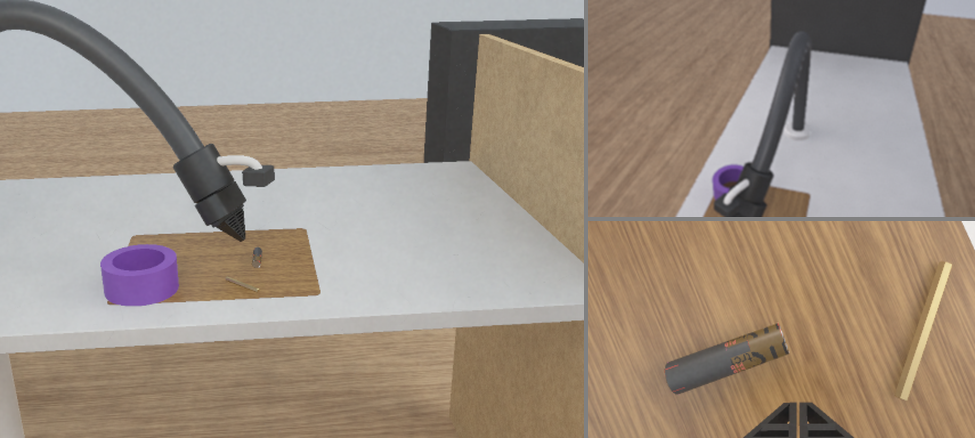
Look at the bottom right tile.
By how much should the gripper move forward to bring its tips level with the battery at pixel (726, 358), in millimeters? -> 32 millimeters
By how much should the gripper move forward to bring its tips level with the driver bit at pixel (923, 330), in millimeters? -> 49 millimeters
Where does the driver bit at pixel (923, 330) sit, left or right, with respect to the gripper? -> right
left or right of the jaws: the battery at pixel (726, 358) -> left
